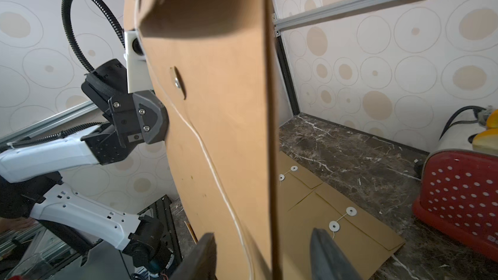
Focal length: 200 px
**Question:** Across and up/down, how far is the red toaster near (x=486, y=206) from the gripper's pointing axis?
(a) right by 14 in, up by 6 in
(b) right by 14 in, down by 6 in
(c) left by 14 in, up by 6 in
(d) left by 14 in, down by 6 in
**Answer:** b

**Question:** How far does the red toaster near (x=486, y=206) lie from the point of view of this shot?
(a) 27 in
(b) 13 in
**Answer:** b

